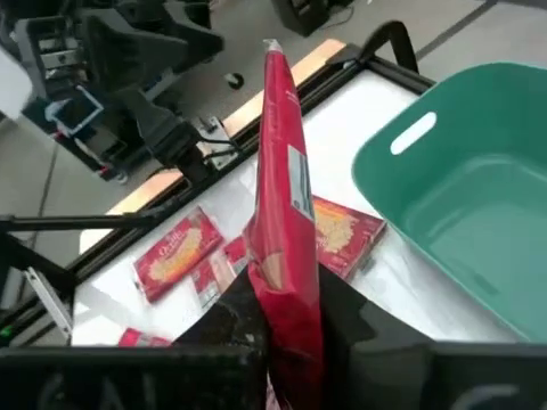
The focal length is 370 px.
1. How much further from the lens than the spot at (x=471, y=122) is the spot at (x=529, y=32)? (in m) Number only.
1.26
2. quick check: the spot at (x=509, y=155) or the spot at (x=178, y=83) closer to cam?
spot at (x=509, y=155)
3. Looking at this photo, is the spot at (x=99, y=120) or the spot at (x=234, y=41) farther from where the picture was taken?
spot at (x=234, y=41)
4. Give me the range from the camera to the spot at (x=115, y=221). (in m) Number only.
0.67
